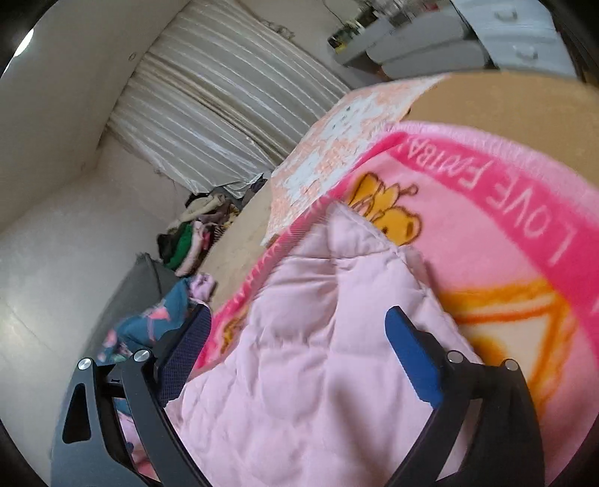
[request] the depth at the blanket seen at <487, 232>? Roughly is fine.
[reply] 18 cm
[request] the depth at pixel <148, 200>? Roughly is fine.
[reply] 262 cm
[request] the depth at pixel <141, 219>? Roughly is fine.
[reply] 248 cm
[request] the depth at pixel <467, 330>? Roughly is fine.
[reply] 16 cm
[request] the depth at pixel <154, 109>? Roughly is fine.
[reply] 195 cm
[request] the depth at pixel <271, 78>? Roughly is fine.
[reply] 199 cm
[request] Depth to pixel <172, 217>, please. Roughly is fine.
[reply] 274 cm
